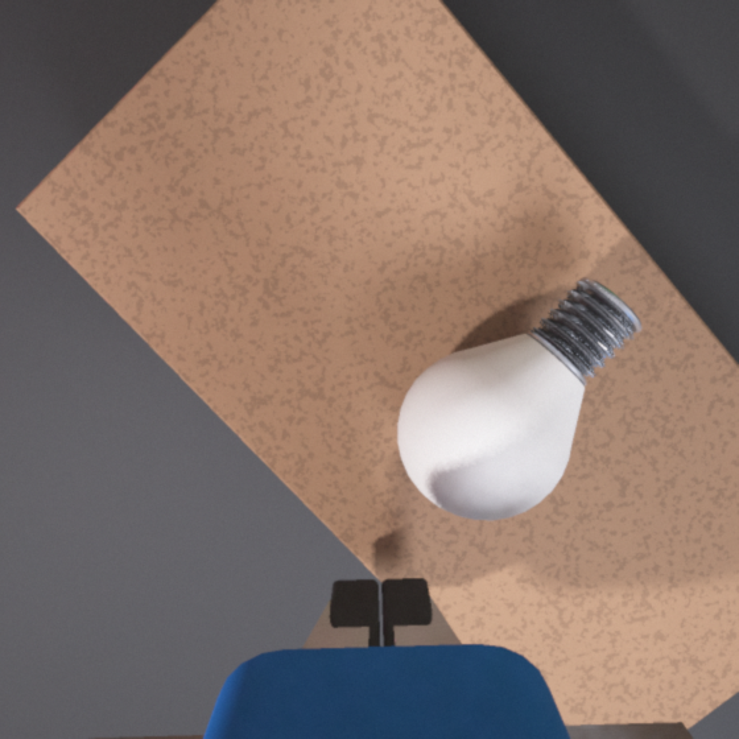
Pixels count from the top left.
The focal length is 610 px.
depth from camera for the bulb at pixel <510, 408>
(A) 4.6 in
(B) 2.7 in
=> A
If I'm looking through this camera, how far away is the box at pixel <392, 252>?
(A) 11.0 in
(B) 21.3 in
(C) 5.7 in
(D) 41.3 in
=> C
distance the box at pixel <392, 252> and the bulb at pixel <510, 408>
(A) 3.9 in
(B) 2.0 in
=> B
Estimate, in the real 3D scene, the distance from pixel <535, 199> to pixel <484, 499>.
(A) 2.8 in
(B) 4.2 in
(C) 6.4 in
=> A
What's the depth of pixel <389, 0> in this frame?
(A) 5.3 in
(B) 3.6 in
=> A
What's the straight distance from pixel <112, 726> over to pixel <188, 570>?
(A) 2.9 in
(B) 2.0 in
=> A
I want to know how far pixel <409, 667> is from pixel <415, 399>.
(A) 0.5 in
(B) 1.1 in
(C) 2.2 in
(D) 4.5 in
=> C
Depth of pixel <112, 726> minus depth of pixel <484, 499>?
(A) 8.3 in
(B) 4.6 in
=> B
